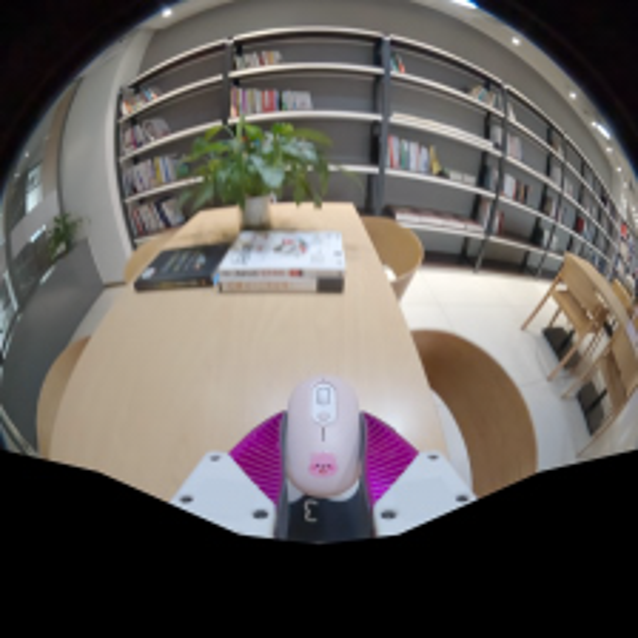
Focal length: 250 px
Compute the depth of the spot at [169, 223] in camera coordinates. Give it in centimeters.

182.4 centimeters or so.

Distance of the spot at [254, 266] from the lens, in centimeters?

About 49.0 centimeters.

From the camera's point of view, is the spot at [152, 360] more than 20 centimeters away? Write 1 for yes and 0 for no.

1

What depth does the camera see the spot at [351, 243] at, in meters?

I'd say 0.695 meters.

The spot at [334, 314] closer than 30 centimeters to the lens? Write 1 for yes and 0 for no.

0

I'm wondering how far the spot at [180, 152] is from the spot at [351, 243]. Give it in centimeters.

196.5 centimeters

